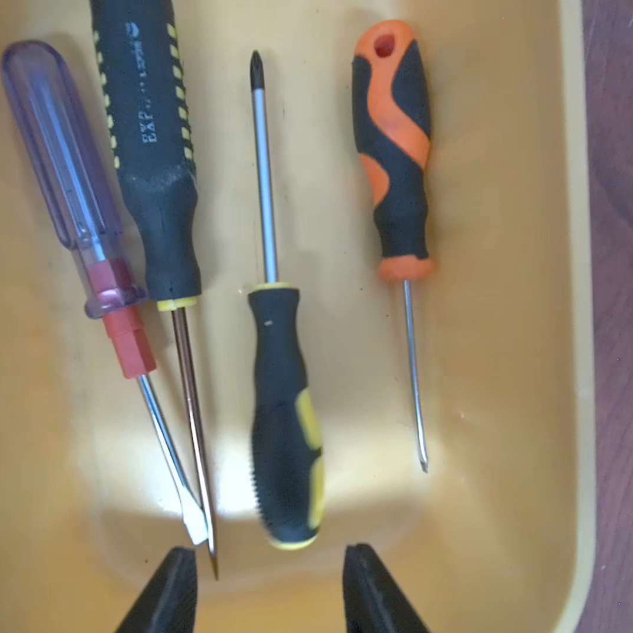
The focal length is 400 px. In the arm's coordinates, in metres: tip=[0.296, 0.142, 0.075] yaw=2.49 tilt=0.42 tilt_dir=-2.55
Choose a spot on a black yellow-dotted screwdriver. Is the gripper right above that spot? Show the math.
Black yellow-dotted screwdriver: at (286, 429)
Where the gripper would land: (261, 505)
Offset right in the image ≈ 0.008 m
Offset up in the image ≈ 0.025 m
Image right, in the arm's axes = (cos(yaw), sin(yaw)) = (cos(2.49), sin(2.49)) = (-0.795, 0.606)
Image up, in the arm's axes = (-sin(yaw), cos(yaw)) = (-0.606, -0.795)
Move = offset right * image right + offset up * image up = 0.008 * (-0.795, 0.606) + 0.025 * (-0.606, -0.795) = (-0.022, -0.015) m
New position = tip + move = (0.296, 0.142) + (-0.022, -0.015) = (0.274, 0.127) m
Length of the move = sqrt((-0.022)^2 + (-0.015)^2) = 0.027 m
Lined up (within 0.02 m)? 0.027 >= 0.02, so no
